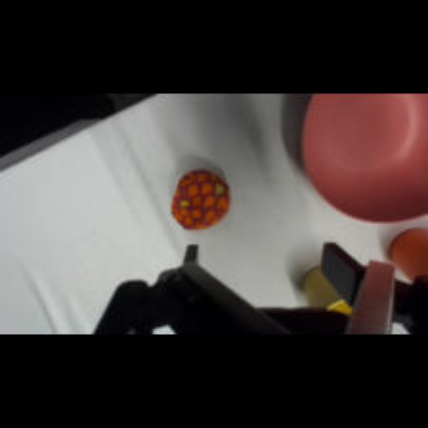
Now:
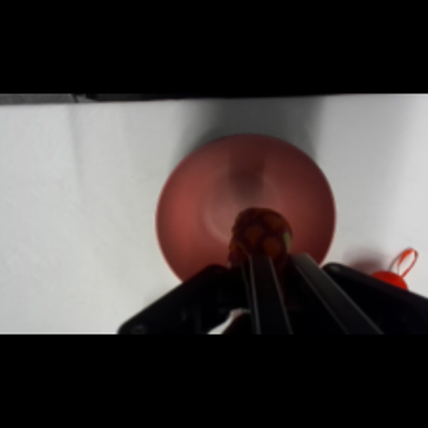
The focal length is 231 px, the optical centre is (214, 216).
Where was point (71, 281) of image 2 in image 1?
[210, 266]
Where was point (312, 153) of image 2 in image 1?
out of view
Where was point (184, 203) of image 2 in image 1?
[310, 140]
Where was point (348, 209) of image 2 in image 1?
out of view
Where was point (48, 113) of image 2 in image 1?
[149, 108]
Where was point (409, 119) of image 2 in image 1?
out of view
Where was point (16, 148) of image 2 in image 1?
[129, 154]
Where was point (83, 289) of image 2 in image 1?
[222, 270]
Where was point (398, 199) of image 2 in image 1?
out of view
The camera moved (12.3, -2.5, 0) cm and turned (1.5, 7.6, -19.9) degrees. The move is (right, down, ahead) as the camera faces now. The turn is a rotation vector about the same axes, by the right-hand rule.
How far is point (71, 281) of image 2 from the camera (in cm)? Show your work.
Same point in image 1: (210, 266)
Lens distortion: small
Corrected for the turn = (210, 266) rotated by (-1.5, -7.6, 19.9) degrees = (161, 263)
Parallax in x = 161 - 71 = 90 px
Pixels from centre = 161 - 214 = -53 px
Depth = (focal length * move right - pixels from centre * move ahead) / parallax = (231 * 12.3 - (-53) * 0) / 90 = (2841.3 - 0) / 90 = 2841.3 / 90 = 31.6 cm
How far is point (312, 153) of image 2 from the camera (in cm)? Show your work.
Same point in image 1: out of view, so can't triangulate
Estimated depth: about 26.3 cm
